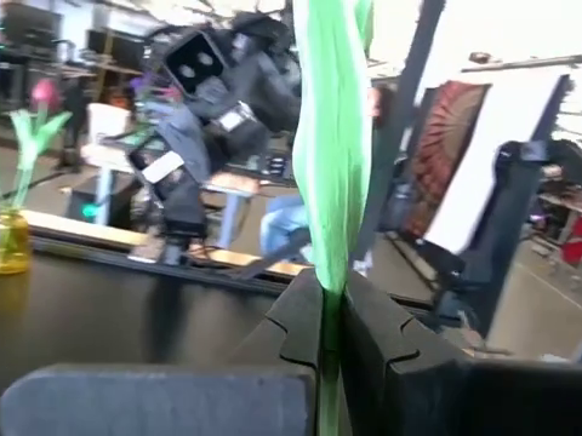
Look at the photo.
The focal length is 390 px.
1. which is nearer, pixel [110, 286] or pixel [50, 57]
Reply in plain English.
The nearer one is pixel [110, 286].
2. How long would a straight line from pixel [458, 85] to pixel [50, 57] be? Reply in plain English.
My estimate is 470 centimeters.
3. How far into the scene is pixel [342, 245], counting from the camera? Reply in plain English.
The depth is 10 centimeters.
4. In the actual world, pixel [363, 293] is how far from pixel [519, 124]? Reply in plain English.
Estimated: 281 centimeters.
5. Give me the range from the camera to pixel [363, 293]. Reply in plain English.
9 centimeters.
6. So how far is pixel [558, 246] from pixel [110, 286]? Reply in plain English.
Looks like 505 centimeters.
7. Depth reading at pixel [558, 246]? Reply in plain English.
About 444 centimeters from the camera.
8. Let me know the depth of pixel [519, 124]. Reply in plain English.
Close to 244 centimeters.
